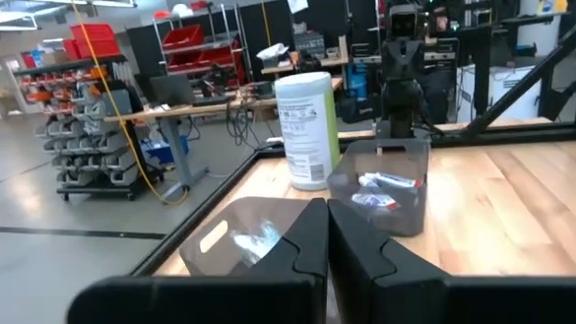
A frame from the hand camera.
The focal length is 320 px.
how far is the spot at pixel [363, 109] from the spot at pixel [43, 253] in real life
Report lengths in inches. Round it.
128 inches
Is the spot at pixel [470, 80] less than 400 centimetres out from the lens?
yes
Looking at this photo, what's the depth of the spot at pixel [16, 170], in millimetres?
4308 millimetres
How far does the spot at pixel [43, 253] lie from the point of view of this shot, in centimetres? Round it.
234 centimetres
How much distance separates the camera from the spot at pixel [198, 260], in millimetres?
378 millimetres
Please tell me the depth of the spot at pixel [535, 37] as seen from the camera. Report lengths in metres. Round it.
3.11 metres
